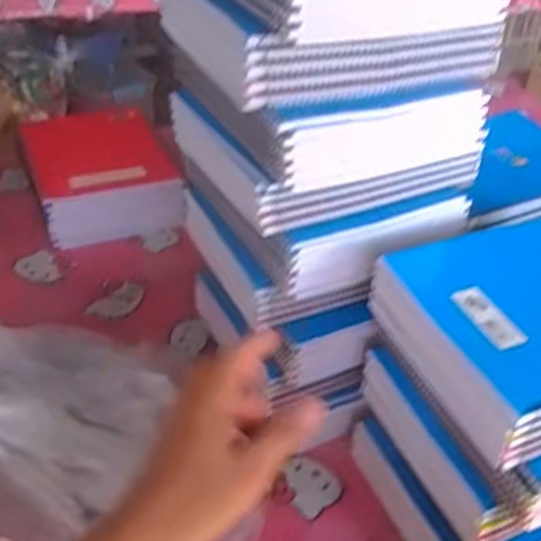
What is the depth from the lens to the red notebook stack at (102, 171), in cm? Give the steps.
Edge pixels: (36, 194), (176, 167)
True size across the line of sight ≈ 23.1 cm
Size in pixels = √((176 − 36)² + (194 − 167)²) = 143 px
Focal length ≈ 690 px
Depth = focal length × true size ÷ size in pixels = 690 × 23.1 ÷ 143 = 111.5 cm
